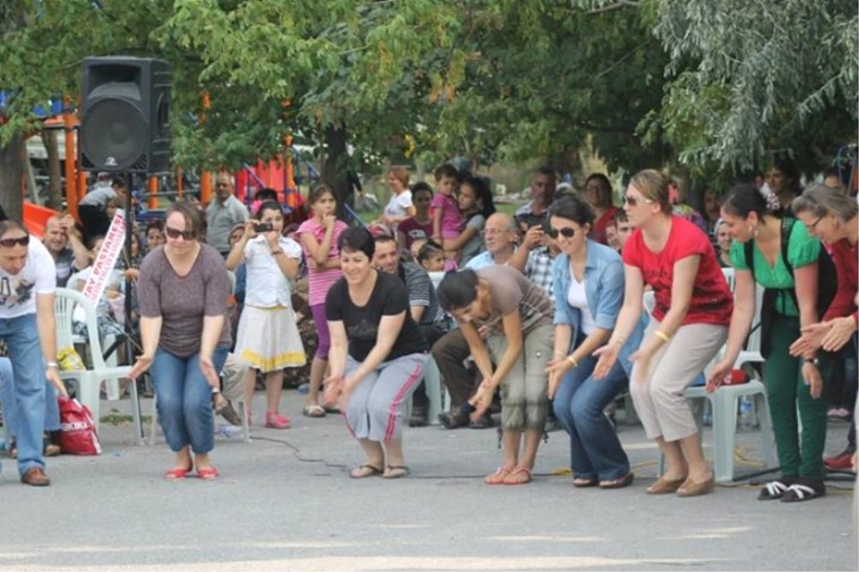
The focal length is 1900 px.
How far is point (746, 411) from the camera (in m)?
13.86
